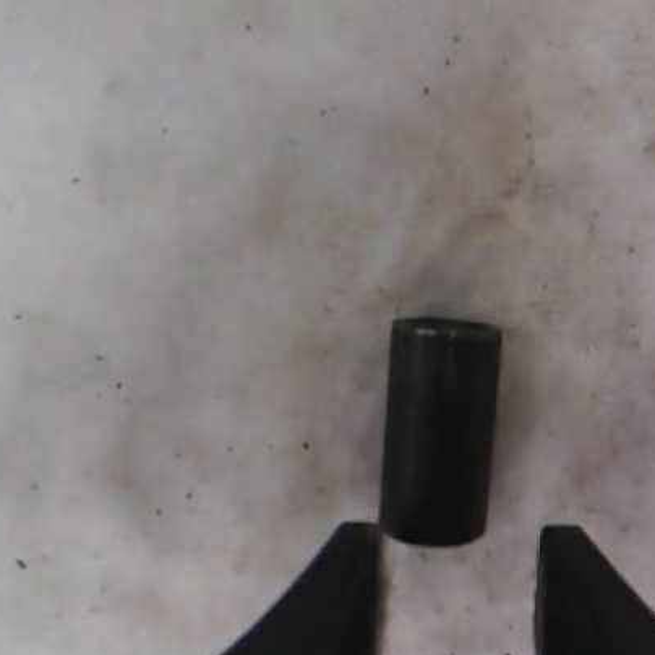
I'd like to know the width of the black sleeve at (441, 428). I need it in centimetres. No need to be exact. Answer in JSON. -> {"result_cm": 2}
